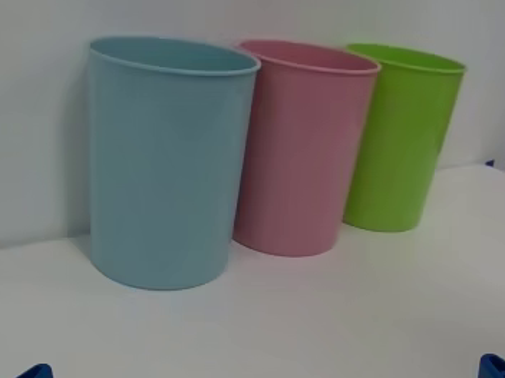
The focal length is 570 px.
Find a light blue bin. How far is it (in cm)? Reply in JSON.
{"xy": [167, 143], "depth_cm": 49.5}
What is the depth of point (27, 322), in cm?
49.3
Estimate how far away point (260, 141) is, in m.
0.608
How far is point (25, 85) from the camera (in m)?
0.549
